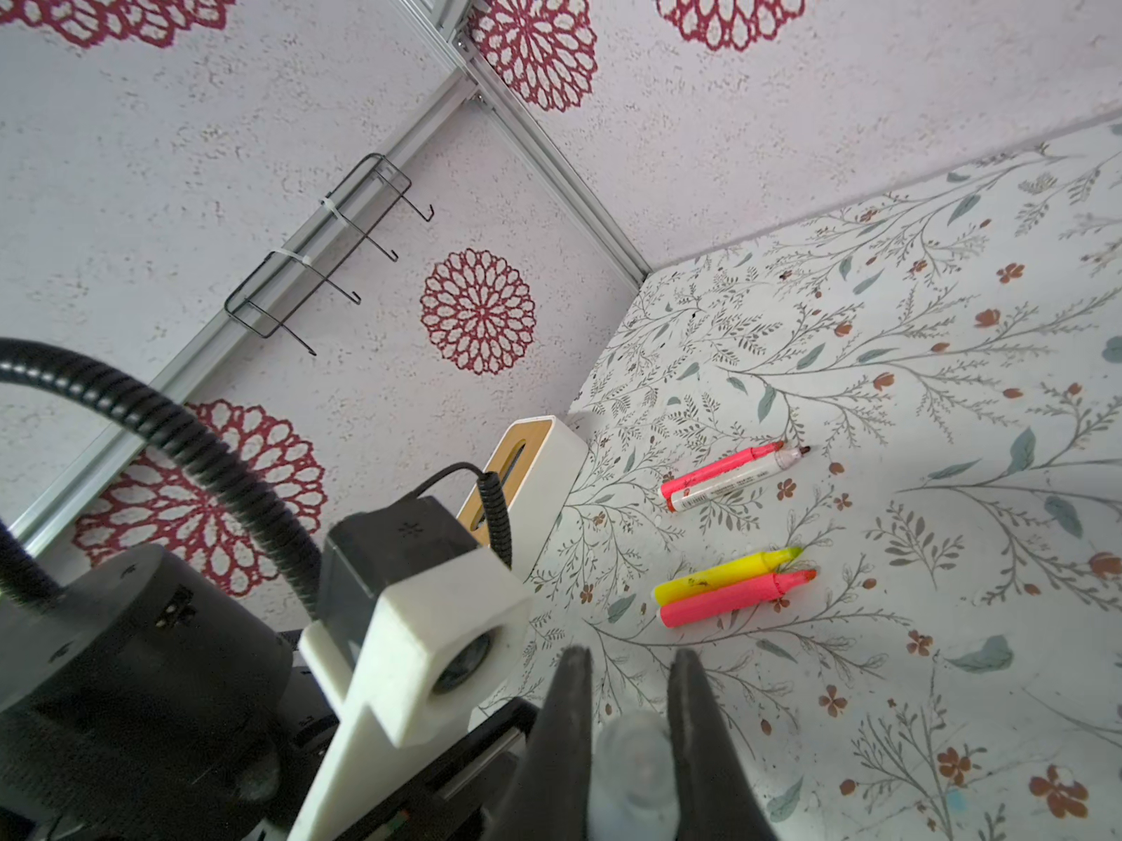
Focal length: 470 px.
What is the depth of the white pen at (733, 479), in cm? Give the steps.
Real size ≈ 12.3 cm
Opposite edges: (670, 505), (809, 449)
Size in the image = √((809 − 670)² + (505 − 449)²) = 150 px
Depth = focal length × real size ÷ size in the image = 470 × 12.3 ÷ 150 = 38.5 cm
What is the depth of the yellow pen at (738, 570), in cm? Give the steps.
Real size ≈ 11.8 cm
Opposite edges: (653, 597), (803, 550)
Size in the image = √((803 − 653)² + (597 − 550)²) = 157 px
Depth = focal length × real size ÷ size in the image = 470 × 11.8 ÷ 157 = 35.3 cm
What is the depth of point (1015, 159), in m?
0.391
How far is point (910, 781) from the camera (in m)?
0.219
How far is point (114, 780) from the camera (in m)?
0.129
